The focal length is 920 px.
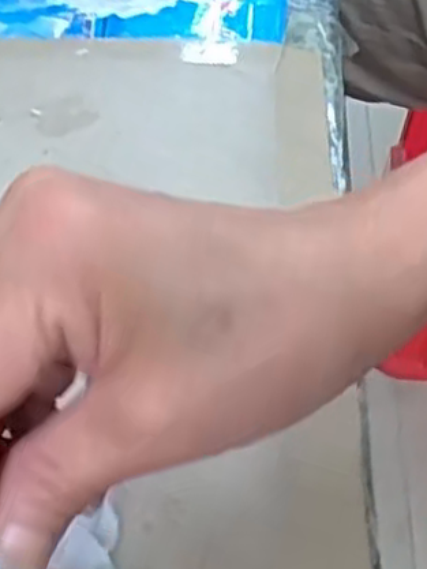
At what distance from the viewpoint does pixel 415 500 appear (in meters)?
1.088

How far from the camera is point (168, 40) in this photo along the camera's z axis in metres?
0.453

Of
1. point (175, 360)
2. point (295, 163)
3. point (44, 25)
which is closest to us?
point (175, 360)

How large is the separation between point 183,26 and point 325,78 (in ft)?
0.252

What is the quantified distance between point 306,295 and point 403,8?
27.30 inches

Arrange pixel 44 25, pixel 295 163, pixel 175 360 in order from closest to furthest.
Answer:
pixel 175 360 < pixel 295 163 < pixel 44 25

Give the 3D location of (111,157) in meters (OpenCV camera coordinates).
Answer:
(-0.043, -0.054, 0.392)

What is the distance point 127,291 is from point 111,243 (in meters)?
0.010

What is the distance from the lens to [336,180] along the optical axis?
40.3cm

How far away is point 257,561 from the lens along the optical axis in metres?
0.275

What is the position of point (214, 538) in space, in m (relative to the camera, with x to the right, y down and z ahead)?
(0.001, 0.076, 0.275)

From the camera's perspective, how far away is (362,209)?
0.231 meters

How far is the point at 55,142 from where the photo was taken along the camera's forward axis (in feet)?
1.314

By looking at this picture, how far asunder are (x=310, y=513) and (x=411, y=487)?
85.5 cm

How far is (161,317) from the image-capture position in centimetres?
19.1

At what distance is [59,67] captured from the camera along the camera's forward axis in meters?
0.434

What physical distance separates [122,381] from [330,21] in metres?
0.340

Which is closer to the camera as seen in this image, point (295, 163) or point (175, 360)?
point (175, 360)

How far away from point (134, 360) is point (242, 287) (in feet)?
0.090

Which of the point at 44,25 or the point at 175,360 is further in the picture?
the point at 44,25

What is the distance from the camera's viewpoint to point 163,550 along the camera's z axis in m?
0.269

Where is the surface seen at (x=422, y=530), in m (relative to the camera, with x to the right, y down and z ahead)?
(0.246, 0.289, 1.076)
